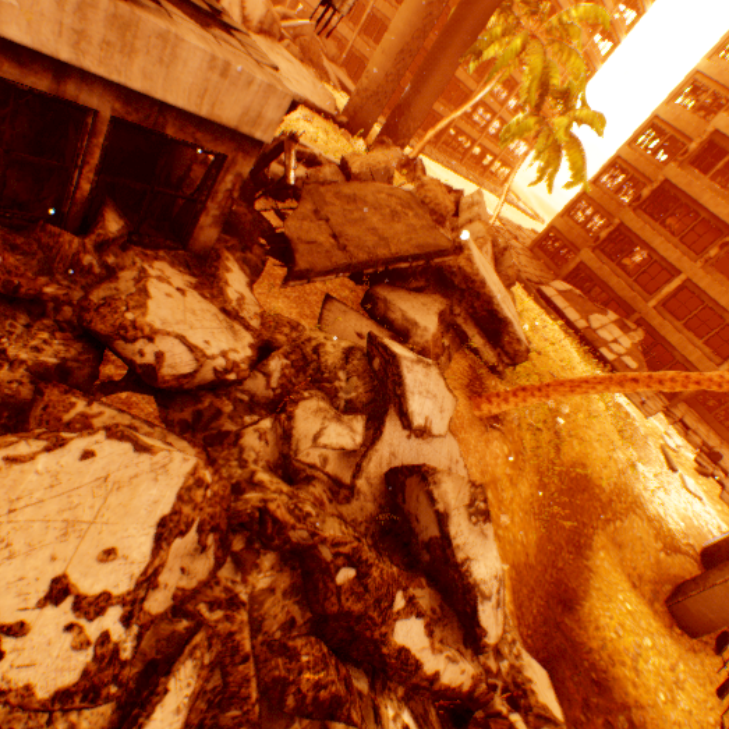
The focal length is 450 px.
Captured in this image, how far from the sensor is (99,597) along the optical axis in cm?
310

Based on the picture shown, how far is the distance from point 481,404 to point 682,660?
1083 centimetres

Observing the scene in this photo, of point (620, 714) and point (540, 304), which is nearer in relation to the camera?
point (620, 714)

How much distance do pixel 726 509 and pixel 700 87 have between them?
25.6 m

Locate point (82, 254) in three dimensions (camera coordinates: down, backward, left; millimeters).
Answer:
(-1217, -4995, 3086)

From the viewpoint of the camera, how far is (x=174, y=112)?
503cm

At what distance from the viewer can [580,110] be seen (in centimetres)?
1979

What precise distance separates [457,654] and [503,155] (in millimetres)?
53695

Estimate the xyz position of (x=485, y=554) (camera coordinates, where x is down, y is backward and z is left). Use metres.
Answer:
(2.15, -5.07, -1.39)

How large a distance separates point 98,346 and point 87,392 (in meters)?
0.56

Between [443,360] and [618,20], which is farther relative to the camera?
[618,20]

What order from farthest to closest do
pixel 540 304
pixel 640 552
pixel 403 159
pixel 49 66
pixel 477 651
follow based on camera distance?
pixel 540 304
pixel 403 159
pixel 640 552
pixel 477 651
pixel 49 66

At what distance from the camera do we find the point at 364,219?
909 cm

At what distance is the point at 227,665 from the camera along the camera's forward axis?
321cm

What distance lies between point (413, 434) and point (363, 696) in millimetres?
3382

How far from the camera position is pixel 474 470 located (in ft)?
28.7

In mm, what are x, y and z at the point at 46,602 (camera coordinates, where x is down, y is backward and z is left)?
(1558, -3025, 2074)

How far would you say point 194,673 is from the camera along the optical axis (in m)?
2.90

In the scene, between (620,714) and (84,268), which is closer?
(84,268)

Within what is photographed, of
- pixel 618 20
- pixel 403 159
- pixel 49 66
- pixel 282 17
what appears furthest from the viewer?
pixel 618 20

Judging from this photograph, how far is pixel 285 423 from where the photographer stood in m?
5.82

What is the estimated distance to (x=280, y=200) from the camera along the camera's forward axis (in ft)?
36.3

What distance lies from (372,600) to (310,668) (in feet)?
2.23
